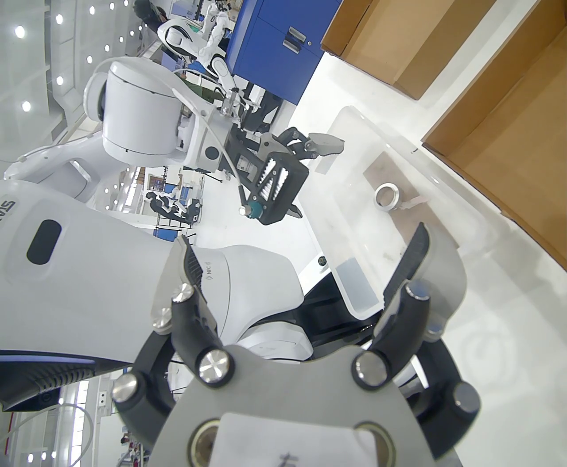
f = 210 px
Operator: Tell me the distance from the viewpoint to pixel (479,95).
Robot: 24.3 centimetres
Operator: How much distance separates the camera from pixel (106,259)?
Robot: 28.9 centimetres
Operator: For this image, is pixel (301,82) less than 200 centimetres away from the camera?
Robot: yep
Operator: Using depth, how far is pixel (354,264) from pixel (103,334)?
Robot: 39.7 centimetres
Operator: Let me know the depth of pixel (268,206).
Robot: 20.5 centimetres
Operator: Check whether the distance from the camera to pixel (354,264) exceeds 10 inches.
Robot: yep
